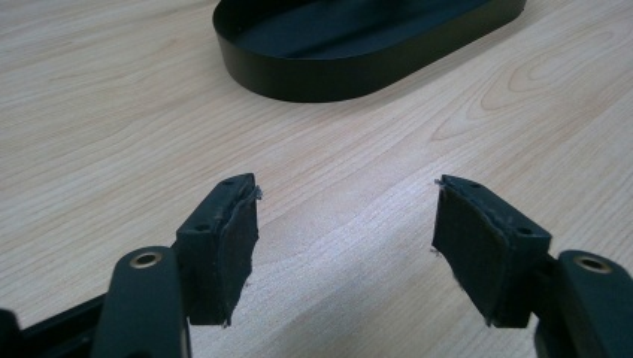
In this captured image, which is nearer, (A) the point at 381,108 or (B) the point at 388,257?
(B) the point at 388,257

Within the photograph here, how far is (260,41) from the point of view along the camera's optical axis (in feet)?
0.871

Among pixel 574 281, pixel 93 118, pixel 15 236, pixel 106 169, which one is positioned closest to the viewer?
pixel 574 281

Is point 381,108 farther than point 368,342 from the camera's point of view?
Yes

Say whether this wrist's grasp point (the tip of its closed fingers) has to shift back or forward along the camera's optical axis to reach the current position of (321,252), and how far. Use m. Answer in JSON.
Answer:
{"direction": "forward", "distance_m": 0.030}

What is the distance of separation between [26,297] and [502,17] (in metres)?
0.349

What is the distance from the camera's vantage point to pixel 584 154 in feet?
0.569

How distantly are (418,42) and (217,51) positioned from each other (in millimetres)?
157

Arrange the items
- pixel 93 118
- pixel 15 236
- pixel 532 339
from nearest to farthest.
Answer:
pixel 532 339 < pixel 15 236 < pixel 93 118

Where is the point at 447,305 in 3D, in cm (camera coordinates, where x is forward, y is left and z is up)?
(12.6, -5.1, -4.9)

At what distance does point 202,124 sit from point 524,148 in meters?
0.189

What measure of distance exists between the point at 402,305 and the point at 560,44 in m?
0.249

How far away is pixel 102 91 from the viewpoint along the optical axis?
9.11 inches

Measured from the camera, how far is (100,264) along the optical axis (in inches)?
5.64

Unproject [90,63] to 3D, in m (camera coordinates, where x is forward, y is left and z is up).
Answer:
(0.259, 0.183, 0.094)

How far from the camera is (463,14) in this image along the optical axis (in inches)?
8.87

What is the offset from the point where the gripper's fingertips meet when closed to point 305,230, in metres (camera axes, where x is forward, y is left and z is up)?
(0.037, 0.015, -0.016)

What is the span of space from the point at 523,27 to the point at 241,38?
23.5cm

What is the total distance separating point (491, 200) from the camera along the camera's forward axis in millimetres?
82

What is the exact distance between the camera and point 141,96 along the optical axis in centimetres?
22.6

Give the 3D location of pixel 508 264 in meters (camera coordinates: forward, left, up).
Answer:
(0.068, -0.041, -0.018)

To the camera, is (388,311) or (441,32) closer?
(388,311)

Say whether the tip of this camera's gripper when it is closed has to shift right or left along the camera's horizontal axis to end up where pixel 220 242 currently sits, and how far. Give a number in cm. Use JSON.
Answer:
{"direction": "left", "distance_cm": 3.1}

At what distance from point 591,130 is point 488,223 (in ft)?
0.545

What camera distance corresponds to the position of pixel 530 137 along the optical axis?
183 millimetres

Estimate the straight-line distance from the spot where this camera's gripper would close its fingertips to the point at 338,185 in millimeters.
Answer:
54

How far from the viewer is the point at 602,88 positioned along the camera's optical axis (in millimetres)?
209
